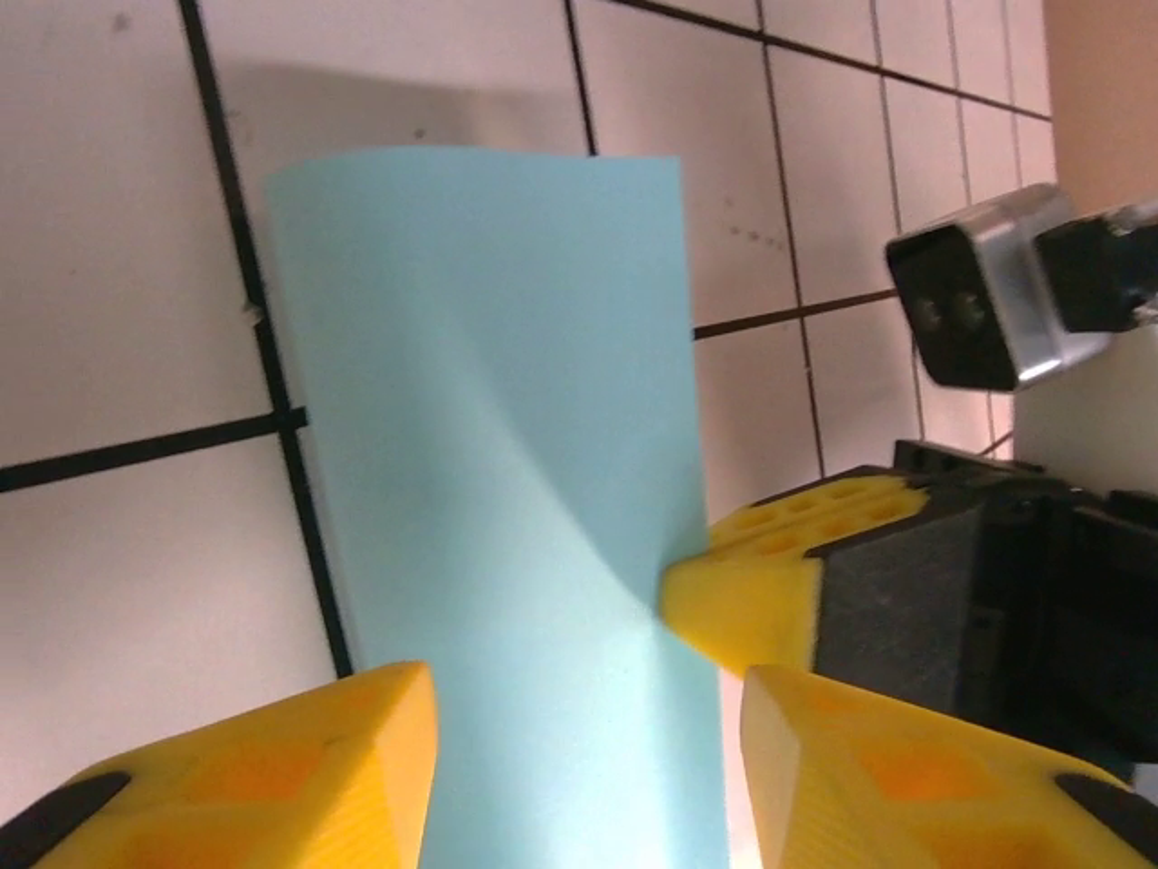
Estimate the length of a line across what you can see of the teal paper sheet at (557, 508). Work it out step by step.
Real span ≈ 8.6 cm
Endpoints: (328, 526), (703, 498)
Span in pixels = √((703 - 328)² + (526 - 498)²) = 376 px
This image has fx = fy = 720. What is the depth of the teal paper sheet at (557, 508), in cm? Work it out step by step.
Distance from the camera = focal length × real span / span in pixels = 720 × 8.6 / 376 = 16.5 cm
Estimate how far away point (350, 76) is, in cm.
14.9
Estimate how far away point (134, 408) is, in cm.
12.2
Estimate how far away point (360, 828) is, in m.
0.065
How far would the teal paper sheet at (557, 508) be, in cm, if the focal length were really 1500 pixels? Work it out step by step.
Distance from the camera = focal length × real span / span in pixels = 1500 × 8.6 / 376 = 34.3 cm
